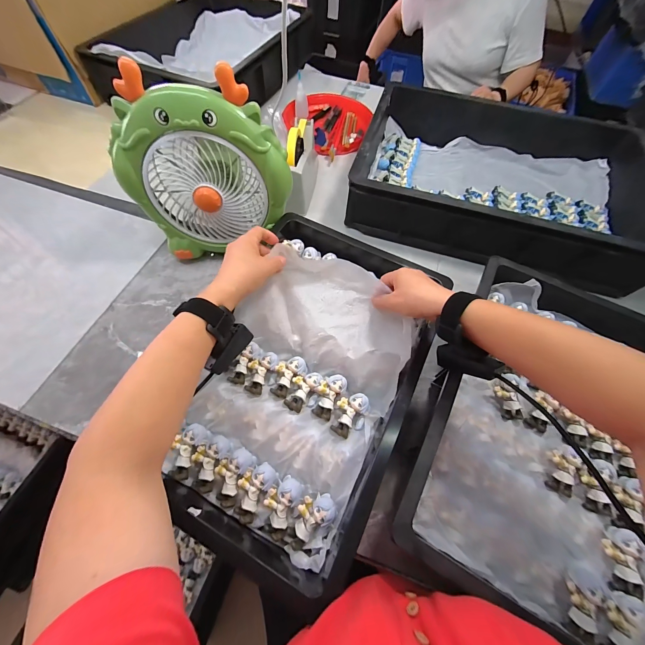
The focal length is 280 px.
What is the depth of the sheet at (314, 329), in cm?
41.5
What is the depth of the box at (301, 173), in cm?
61.4
